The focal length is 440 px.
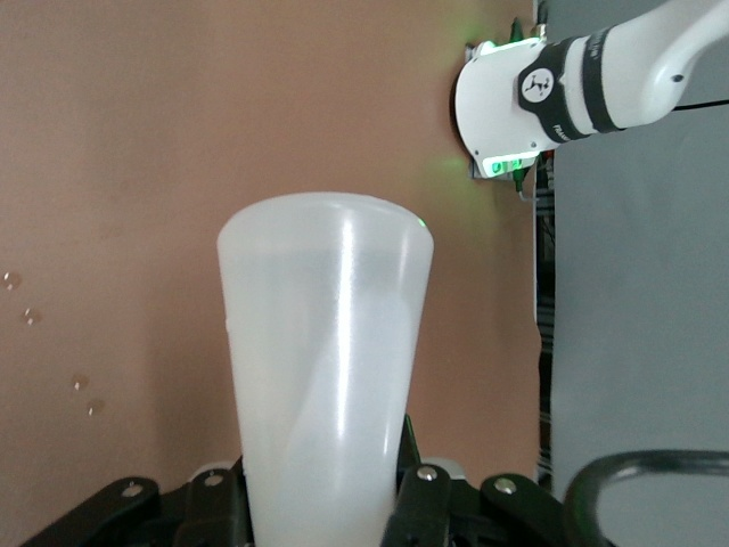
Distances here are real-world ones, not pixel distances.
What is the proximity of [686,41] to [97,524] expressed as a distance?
54.7cm

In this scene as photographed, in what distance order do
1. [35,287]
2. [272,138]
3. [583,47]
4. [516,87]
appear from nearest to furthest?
[35,287] → [272,138] → [583,47] → [516,87]

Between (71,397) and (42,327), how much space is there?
54mm

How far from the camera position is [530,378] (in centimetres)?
79.8

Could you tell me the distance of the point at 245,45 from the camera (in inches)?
15.28

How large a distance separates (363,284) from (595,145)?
1.354m

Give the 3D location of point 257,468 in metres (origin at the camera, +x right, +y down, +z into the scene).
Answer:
(-0.031, 0.054, 0.123)

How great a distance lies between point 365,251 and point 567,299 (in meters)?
1.366

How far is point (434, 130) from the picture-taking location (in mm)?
574

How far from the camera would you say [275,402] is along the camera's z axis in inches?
4.75

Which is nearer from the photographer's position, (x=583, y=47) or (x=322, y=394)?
(x=322, y=394)

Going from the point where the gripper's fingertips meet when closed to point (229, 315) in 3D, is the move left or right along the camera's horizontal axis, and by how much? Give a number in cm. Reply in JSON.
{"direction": "left", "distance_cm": 3.0}

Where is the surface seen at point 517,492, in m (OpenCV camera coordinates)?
(0.035, 0.051, 0.103)

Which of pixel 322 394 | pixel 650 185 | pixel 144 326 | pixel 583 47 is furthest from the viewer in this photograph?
pixel 650 185

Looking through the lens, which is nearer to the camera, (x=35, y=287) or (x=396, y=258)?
(x=396, y=258)

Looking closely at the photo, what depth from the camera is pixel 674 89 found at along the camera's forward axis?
44.7 centimetres

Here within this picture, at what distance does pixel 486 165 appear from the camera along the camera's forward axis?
2.014 feet

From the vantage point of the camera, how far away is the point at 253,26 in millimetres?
393

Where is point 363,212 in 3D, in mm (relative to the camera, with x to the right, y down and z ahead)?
(-1, -17, 122)

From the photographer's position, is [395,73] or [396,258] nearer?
[396,258]

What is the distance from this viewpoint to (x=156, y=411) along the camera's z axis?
1.154 ft

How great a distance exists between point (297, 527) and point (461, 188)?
22.14 inches

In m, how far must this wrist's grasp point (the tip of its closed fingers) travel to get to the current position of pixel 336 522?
0.046

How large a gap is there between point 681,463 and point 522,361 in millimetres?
614

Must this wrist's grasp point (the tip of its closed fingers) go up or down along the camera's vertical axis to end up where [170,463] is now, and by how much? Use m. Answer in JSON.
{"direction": "down", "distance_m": 0.095}

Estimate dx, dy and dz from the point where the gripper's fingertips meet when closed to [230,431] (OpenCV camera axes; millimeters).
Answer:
(-113, 81, 234)

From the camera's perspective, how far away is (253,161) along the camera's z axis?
1.310 ft
